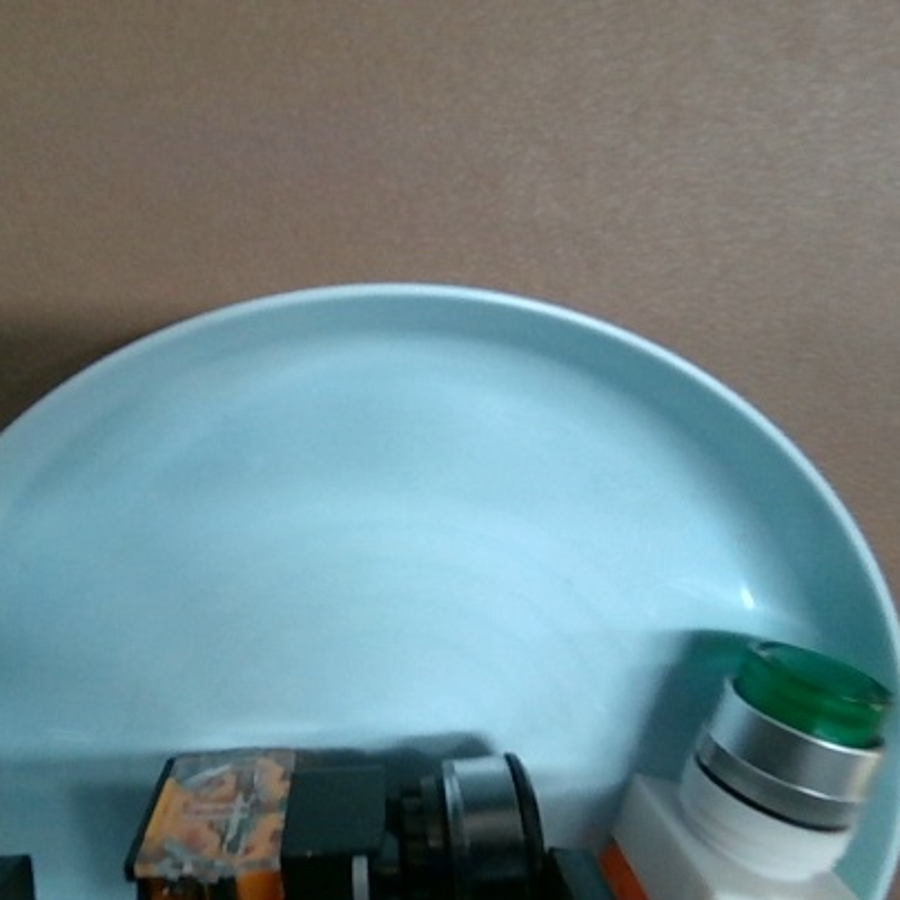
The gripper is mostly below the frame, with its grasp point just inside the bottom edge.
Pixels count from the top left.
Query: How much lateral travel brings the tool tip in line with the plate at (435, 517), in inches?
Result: 1.0 in to the right to line up with the plate at (435, 517).
